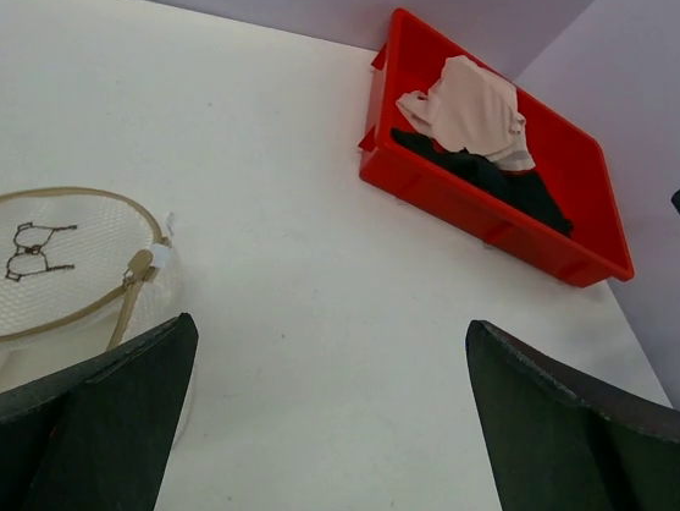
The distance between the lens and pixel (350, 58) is 70.0 centimetres.
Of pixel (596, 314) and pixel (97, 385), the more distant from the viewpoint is pixel (596, 314).
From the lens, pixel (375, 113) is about 59.5 centimetres away.
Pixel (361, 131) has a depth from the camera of 63.7 centimetres.
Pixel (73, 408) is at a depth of 8.5 centimetres.
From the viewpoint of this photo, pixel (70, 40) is 47.7 centimetres away.
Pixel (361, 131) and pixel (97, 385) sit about 58.1 centimetres from each other.
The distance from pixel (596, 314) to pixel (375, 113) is 45.6 centimetres.
